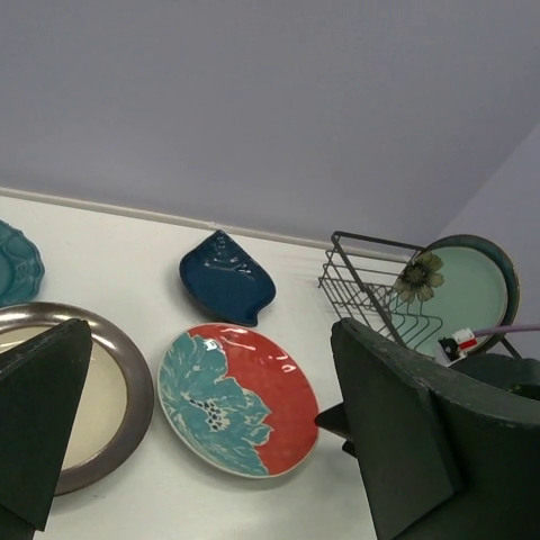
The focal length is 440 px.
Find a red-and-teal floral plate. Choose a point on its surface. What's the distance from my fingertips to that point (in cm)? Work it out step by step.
Where the fingertips would meet: pixel (210, 324), depth: about 14.9 cm
Red-and-teal floral plate: pixel (239, 399), depth: about 55.2 cm
Forward = object depth - fingertip depth = 55.2 - 14.9 = 40.3 cm
Right of the fingertips: about 2.0 cm
Down from the fingertips: about 13.8 cm
Total distance = sqrt(forward^2 + right^2 + down^2) = sqrt(40.3^2 + 2.0^2 + 13.8^2) = 42.6 cm
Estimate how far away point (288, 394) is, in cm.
58.3
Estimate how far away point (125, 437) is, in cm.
44.3
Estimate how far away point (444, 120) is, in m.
0.82
